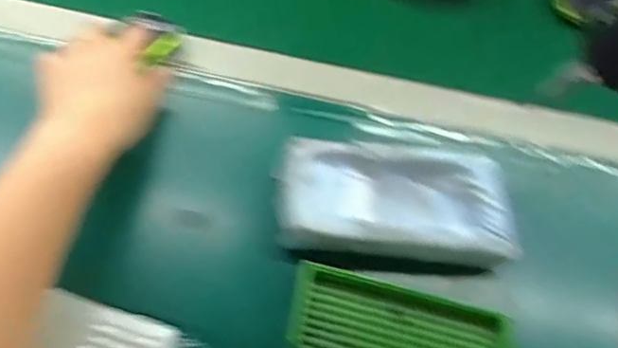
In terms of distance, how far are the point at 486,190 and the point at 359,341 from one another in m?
0.15

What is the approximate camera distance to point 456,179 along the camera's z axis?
0.45m

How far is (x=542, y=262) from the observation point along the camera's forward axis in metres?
0.54

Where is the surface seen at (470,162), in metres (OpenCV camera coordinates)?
(0.118, -0.010, 0.451)

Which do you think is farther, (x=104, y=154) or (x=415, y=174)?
(x=415, y=174)

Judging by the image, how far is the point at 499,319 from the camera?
40.4 cm

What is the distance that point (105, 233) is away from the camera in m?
0.46

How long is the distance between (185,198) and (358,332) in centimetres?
17.0

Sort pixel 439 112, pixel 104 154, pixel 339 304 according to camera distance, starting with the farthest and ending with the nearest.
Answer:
pixel 439 112, pixel 339 304, pixel 104 154

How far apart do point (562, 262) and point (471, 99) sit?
0.15 metres

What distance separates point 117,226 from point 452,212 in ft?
0.87

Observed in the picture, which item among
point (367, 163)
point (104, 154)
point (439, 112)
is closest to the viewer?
point (104, 154)

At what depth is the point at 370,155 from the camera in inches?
17.57

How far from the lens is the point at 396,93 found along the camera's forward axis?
52.2 cm

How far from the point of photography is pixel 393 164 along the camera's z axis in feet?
1.47

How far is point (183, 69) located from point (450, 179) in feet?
0.76

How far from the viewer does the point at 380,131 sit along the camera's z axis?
458 mm

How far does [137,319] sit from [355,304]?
0.488 feet

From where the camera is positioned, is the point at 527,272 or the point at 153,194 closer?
the point at 153,194

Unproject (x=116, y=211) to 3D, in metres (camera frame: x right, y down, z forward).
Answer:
(-0.163, 0.032, 0.459)

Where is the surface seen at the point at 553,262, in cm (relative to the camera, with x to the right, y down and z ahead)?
(20.1, 7.3, 52.6)

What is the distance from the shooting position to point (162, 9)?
31.80 inches
